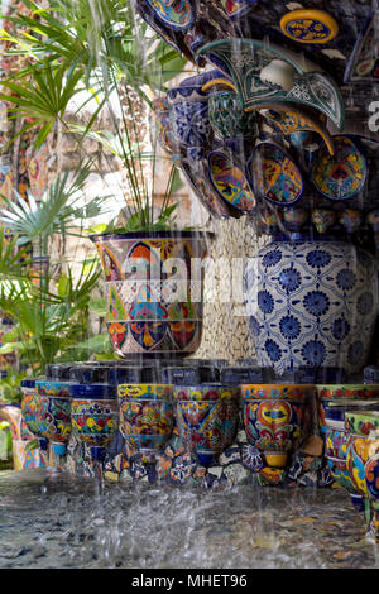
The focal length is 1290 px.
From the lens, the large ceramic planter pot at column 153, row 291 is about four hundred twenty-four centimetres away.
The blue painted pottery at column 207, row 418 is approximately seventeen centimetres in width.
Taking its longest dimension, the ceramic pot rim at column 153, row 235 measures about forty-two centimetres.
